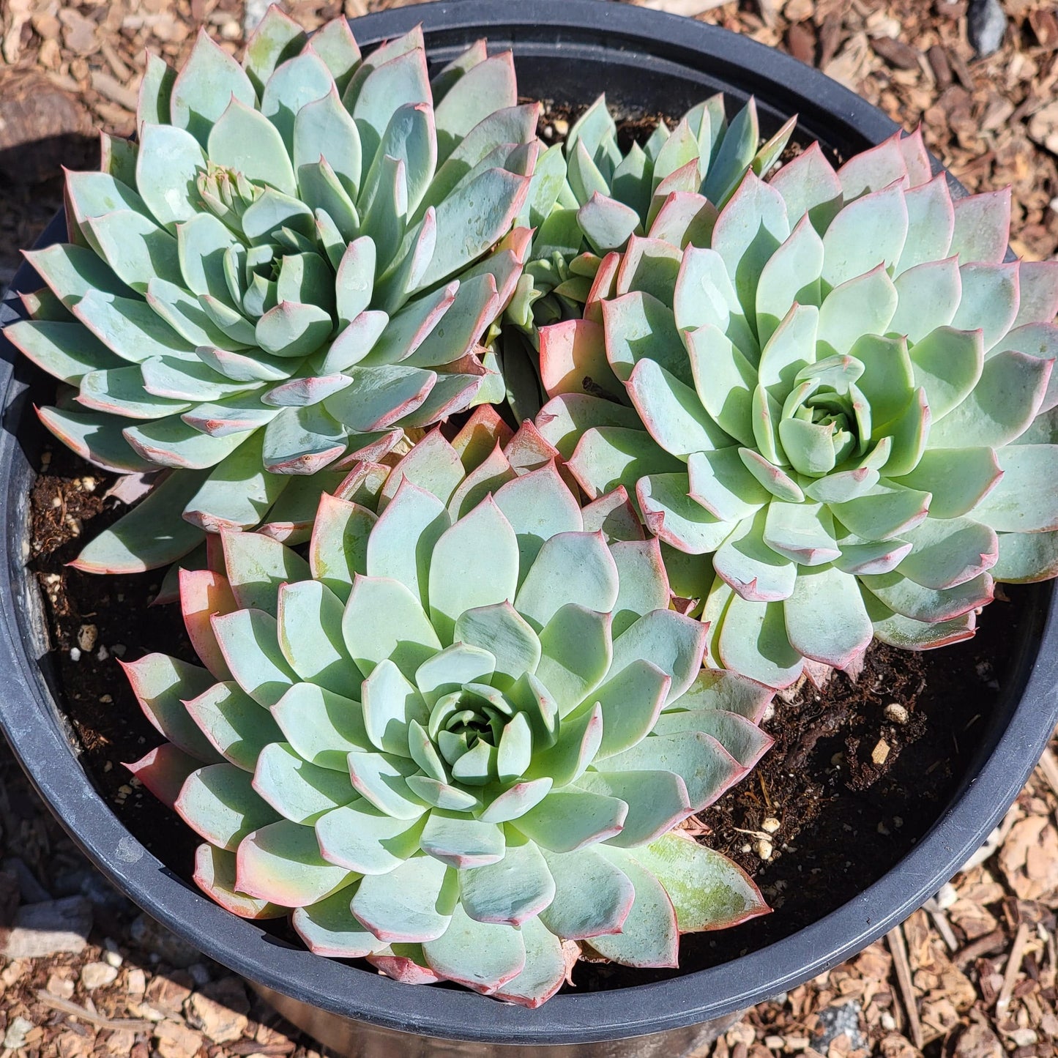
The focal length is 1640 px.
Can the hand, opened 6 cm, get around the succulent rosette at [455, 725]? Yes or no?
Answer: no
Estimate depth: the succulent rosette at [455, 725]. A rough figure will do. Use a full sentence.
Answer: The succulent rosette at [455, 725] sits 40 cm from the camera.
